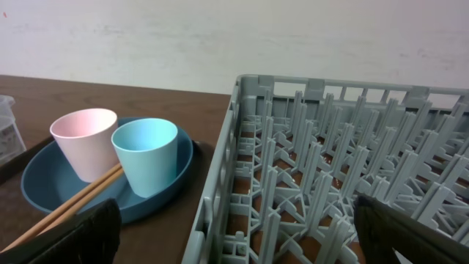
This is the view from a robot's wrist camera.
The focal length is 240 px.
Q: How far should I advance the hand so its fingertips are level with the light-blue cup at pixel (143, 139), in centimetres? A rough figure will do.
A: approx. 21 centimetres
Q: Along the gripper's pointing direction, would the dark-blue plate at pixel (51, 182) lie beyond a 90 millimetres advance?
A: yes
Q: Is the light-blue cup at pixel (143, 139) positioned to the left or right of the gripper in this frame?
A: left
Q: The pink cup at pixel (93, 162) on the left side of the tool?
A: yes
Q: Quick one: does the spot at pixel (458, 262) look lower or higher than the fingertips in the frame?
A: lower
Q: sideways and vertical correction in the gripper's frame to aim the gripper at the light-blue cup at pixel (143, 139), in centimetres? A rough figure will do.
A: left 12 centimetres, then down 7 centimetres
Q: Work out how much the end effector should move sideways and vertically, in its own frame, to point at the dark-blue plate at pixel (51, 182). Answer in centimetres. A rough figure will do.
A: left 23 centimetres, then down 12 centimetres
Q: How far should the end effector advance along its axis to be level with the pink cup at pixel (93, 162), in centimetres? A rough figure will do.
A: approx. 18 centimetres
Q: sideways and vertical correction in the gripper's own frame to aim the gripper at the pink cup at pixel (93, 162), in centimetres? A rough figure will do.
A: left 18 centimetres, then down 9 centimetres
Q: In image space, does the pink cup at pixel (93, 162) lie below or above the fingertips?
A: above
